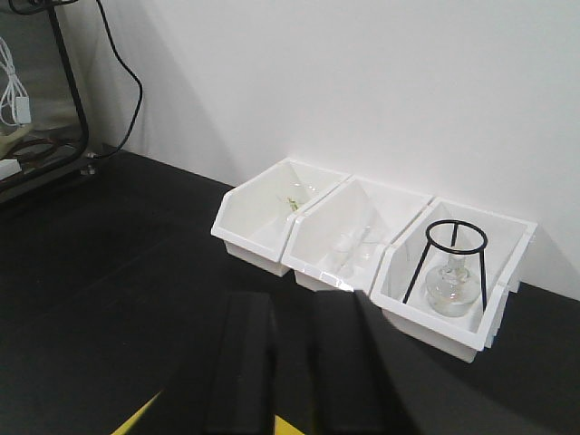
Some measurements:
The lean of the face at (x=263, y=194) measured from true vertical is 8°.
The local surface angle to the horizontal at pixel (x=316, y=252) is 82°.
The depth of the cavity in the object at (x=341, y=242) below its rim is 10.4 centimeters.
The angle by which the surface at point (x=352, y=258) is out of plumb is 86°.
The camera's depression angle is 32°.
